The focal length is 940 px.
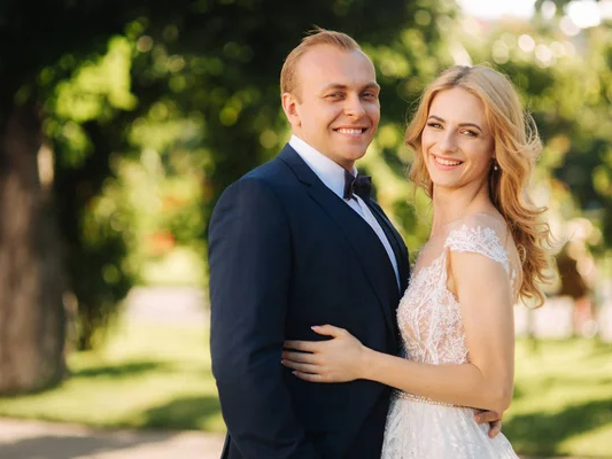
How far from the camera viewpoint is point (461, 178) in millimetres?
3138

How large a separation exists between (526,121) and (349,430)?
1.81 metres

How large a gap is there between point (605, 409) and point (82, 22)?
5740 millimetres

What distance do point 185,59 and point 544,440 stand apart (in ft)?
14.3

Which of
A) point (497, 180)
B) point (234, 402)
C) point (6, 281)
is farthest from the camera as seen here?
point (6, 281)

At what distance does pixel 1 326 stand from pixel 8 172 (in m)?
1.55

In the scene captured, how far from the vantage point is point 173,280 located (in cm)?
3808

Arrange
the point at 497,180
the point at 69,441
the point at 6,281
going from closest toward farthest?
the point at 497,180, the point at 69,441, the point at 6,281

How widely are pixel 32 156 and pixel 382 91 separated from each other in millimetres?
3679

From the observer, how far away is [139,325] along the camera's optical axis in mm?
18828

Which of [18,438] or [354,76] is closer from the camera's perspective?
[354,76]

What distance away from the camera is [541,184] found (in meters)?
12.4

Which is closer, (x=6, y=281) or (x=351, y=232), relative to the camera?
(x=351, y=232)

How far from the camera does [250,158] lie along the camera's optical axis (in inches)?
515

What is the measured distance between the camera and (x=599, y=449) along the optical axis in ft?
23.2

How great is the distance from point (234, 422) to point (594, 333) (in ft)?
51.6

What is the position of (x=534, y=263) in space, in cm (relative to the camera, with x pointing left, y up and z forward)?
(-81, -12, 333)

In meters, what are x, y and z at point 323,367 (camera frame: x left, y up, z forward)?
(-0.05, -0.39, 2.69)

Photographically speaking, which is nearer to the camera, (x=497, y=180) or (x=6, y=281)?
(x=497, y=180)

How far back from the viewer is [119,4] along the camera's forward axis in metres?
8.15

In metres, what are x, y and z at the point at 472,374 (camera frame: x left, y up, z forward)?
(-0.51, -0.45, 2.88)

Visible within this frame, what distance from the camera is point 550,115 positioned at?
12611 mm
